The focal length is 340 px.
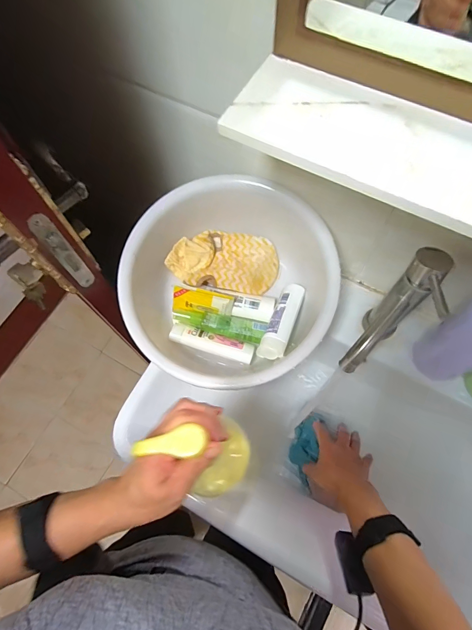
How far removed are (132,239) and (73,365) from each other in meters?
1.094

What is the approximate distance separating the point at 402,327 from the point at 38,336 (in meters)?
1.437

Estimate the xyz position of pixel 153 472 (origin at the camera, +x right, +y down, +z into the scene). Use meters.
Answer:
(-0.070, 0.135, 0.274)

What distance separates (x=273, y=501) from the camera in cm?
51.4

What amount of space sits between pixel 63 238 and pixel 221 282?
24.6cm

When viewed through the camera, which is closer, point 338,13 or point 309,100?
point 309,100

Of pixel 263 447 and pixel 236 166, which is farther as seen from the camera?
pixel 263 447

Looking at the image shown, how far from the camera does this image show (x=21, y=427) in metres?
1.337

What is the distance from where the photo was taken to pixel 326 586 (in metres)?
0.426

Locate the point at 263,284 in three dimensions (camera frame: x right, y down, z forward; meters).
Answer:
(0.047, -0.046, 0.591)

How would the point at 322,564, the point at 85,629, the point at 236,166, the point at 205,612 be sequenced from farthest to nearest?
the point at 236,166 → the point at 322,564 → the point at 205,612 → the point at 85,629

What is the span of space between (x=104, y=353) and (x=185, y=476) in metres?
1.287

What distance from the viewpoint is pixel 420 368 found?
551 mm

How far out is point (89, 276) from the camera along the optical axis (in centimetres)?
47.2

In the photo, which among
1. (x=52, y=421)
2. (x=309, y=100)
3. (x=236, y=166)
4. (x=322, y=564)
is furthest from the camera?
(x=52, y=421)

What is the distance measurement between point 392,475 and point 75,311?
1310mm

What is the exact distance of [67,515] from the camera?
0.930 ft

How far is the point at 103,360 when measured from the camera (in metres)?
1.456

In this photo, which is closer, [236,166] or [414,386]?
[236,166]

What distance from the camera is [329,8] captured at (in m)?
0.390

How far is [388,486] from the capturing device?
0.619m

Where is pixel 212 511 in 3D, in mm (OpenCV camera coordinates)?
(-34, 292, 471)

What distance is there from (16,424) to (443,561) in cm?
148.6
